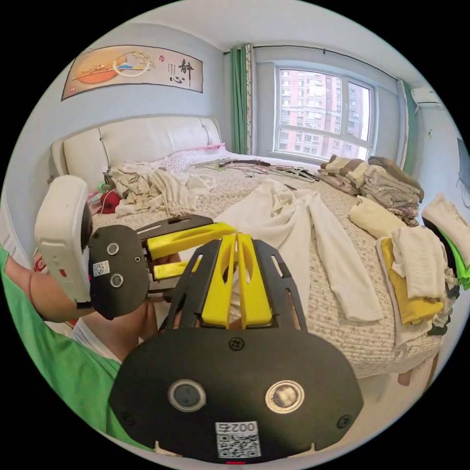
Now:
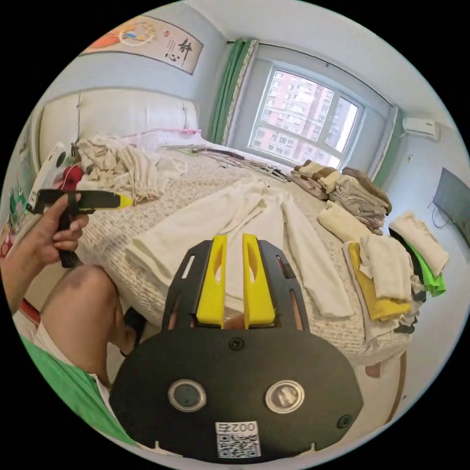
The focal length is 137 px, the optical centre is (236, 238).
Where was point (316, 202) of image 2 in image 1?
[348, 199]
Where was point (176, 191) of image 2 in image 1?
[206, 206]
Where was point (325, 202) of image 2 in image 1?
[356, 197]
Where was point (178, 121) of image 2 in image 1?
[201, 139]
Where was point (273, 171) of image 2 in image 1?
[300, 173]
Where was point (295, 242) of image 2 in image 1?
[323, 244]
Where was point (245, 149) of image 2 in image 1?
[271, 154]
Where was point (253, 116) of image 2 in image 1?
[271, 120]
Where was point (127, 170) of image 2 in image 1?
[160, 192]
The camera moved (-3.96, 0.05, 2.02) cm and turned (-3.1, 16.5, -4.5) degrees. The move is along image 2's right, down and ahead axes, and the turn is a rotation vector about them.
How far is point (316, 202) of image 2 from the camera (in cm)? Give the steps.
In image 1: (348, 199)
Lens distortion: too large to triangulate
Depth ≈ 82.2 cm
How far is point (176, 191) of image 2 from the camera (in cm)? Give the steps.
In image 1: (206, 206)
Lens distortion: too large to triangulate
Depth ≈ 49.2 cm
